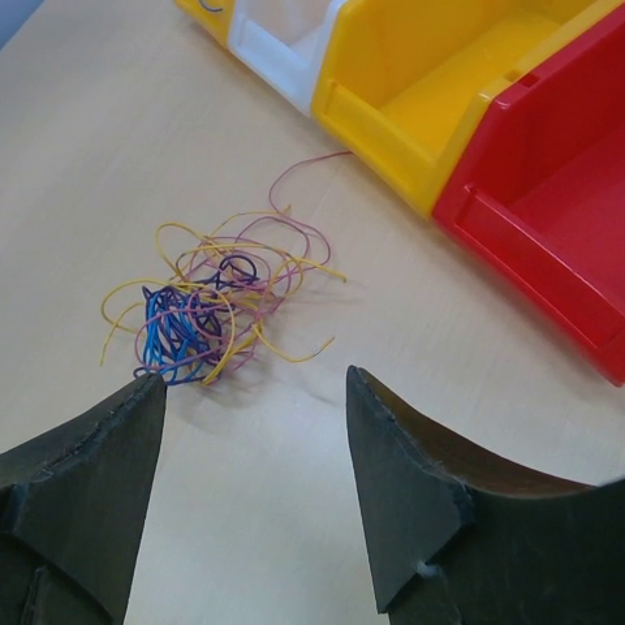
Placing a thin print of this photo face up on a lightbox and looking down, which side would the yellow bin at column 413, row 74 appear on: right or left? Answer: right
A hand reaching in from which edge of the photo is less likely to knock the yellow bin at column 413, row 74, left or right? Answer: left
